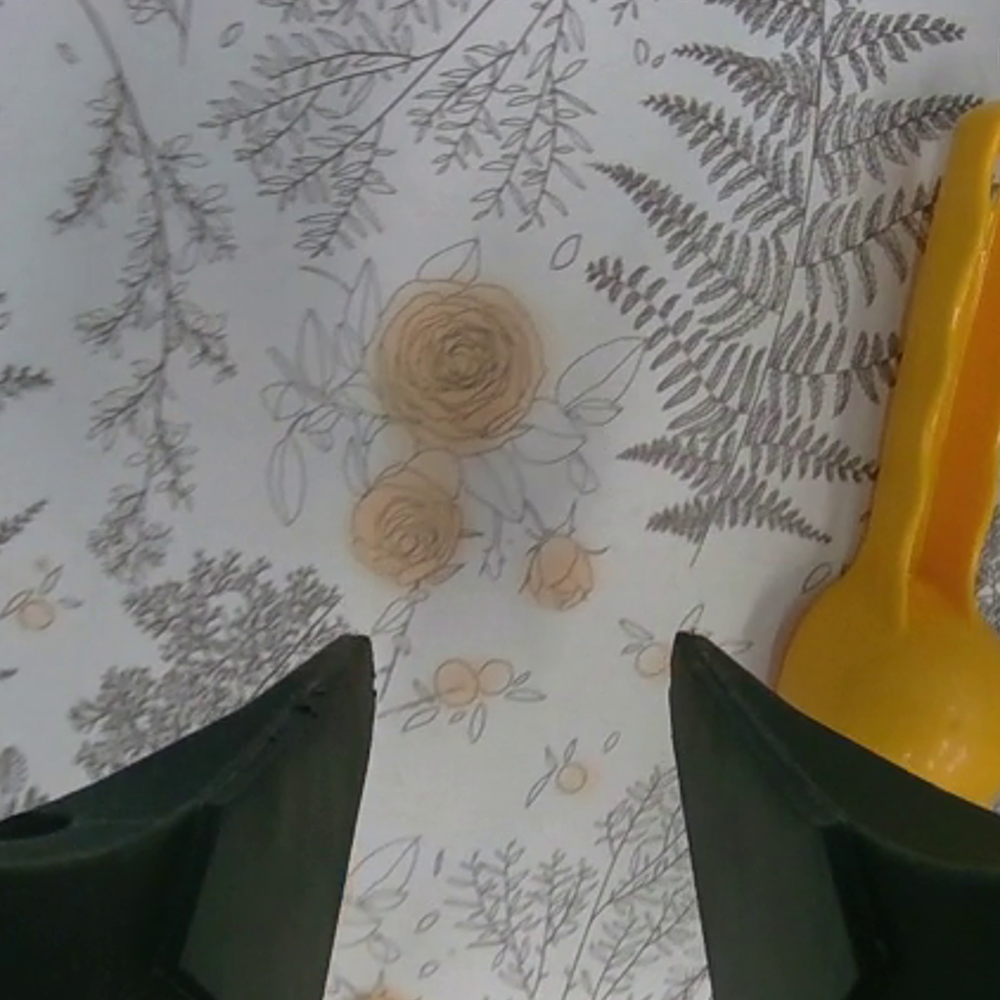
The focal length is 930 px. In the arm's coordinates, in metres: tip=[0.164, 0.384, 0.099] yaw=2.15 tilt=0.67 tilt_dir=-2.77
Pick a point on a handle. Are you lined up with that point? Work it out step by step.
Handle: pixel (998, 212)
Going straight down, the gripper lands at: (472, 541)
Error right in the picture ~ 0.116 m
Error up in the picture ~ 0.076 m
Picture right, in the arm's axes = (cos(yaw), sin(yaw)) = (cos(2.15), sin(2.15)) = (-0.547, 0.837)
Picture up, in the arm's axes = (-sin(yaw), cos(yaw)) = (-0.837, -0.547)
Move = error right * picture right + error up * picture up = 0.116 * (-0.547, 0.837) + 0.076 * (-0.837, -0.547) = (-0.127, 0.056) m
Target = tip + move = (0.164, 0.384) + (-0.127, 0.056) = (0.037, 0.440) m
Distance to move = sqrt((-0.127)**2 + 0.056**2) = 0.139 m
Lined up (within 0.02 m)? 0.139 >= 0.02, so no
